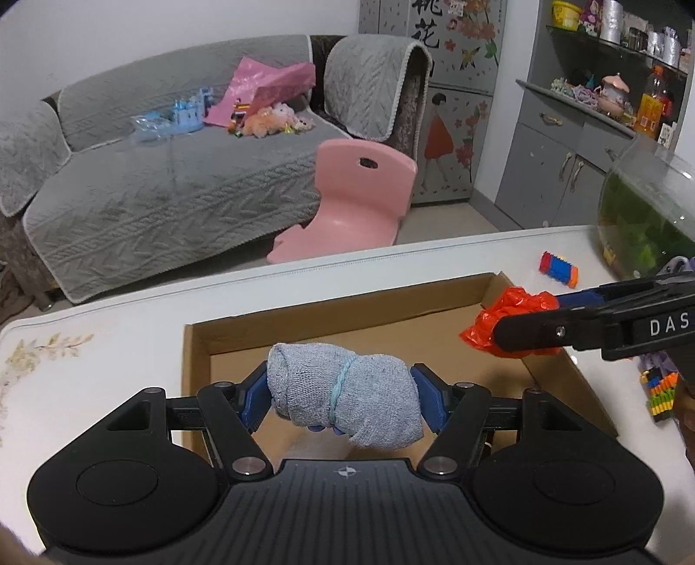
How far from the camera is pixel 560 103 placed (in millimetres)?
840

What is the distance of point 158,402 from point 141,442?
0.023 meters

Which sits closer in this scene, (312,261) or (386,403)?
(386,403)

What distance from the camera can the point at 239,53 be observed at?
39.66 inches

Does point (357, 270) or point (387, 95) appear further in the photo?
point (387, 95)

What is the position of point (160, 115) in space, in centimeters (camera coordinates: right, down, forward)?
(-72.0, -69.6, 96.4)

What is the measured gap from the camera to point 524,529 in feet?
0.123

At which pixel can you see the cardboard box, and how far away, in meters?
(548,373), 0.265 meters

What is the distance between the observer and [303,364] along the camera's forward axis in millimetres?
121

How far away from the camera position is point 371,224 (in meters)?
0.825

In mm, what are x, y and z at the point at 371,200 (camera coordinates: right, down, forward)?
(62, -241, 797)

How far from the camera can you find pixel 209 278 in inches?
14.36

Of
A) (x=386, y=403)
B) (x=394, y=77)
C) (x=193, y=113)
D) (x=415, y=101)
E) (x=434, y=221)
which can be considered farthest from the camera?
(x=434, y=221)

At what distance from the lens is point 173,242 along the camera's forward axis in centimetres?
89.8

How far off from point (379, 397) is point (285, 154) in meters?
0.902

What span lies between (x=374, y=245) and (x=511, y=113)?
37.07 inches

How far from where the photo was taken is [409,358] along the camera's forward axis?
298 millimetres

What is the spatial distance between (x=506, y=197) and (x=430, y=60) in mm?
743
